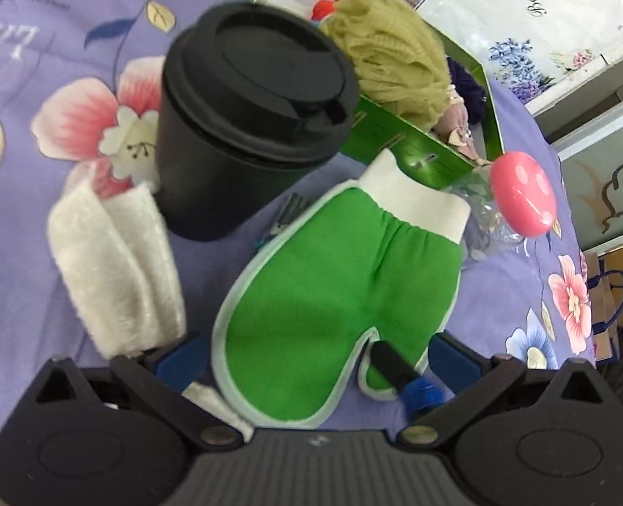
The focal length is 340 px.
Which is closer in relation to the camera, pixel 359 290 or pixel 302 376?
pixel 302 376

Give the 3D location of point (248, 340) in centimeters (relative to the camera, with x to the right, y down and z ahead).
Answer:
(-3.2, 4.4, 16.8)

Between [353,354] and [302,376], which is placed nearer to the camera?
[302,376]

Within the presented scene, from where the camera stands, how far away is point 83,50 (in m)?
0.190

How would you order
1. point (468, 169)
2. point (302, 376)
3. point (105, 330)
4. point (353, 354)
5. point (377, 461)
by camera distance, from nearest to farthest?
point (377, 461) < point (105, 330) < point (302, 376) < point (353, 354) < point (468, 169)

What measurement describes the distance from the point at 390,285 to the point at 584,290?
0.514 metres

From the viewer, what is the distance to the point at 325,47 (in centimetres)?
13.2

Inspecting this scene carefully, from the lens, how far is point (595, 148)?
0.573 metres

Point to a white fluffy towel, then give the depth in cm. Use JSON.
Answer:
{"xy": [113, 268], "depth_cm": 14.3}

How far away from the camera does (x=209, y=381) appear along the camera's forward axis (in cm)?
17.0

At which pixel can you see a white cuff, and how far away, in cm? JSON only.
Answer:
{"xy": [411, 201], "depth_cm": 22.3}

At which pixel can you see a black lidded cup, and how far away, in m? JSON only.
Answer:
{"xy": [246, 117], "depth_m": 0.107}

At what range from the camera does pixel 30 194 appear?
0.152 metres

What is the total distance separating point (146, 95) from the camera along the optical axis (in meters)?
0.208

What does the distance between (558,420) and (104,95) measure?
0.285 metres

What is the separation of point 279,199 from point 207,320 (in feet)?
0.327

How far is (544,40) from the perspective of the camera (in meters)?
0.373

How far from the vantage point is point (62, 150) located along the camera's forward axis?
0.168m

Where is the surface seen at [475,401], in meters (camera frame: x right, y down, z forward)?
(0.039, 0.035, 0.069)

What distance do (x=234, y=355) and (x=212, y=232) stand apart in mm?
72
